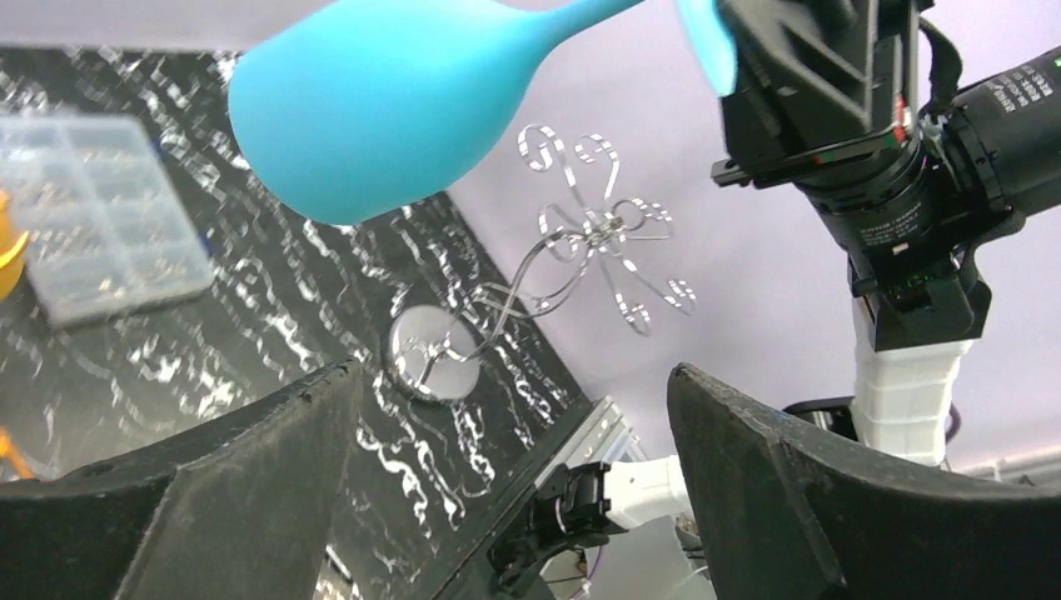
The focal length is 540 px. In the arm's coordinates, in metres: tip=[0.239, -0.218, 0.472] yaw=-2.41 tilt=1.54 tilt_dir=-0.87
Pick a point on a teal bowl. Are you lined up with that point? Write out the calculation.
Teal bowl: pixel (375, 111)
Spot straight below the gripper: (129, 588)
Offset right in the picture ~ -0.051 m (as if seen from straight overhead; perspective puts the point's pixel right of the landing spot)
Offset up in the picture ~ 0.087 m
Picture right, in the arm's axes = (cos(yaw), sin(yaw)) = (cos(-2.41), sin(-2.41)) = (-0.744, -0.668)
Picture up, in the arm's axes = (-sin(yaw), cos(yaw)) = (0.668, -0.744)
Move = offset right * picture right + offset up * picture up = -0.051 * (-0.744, -0.668) + 0.087 * (0.668, -0.744) = (0.096, -0.031) m
Goal = tip + move = (0.239, -0.218) + (0.096, -0.031) = (0.335, -0.249) m
Length of the move = sqrt(0.096**2 + (-0.031)**2) = 0.101 m
Lined up (within 0.02 m)? 0.101 >= 0.02, so no
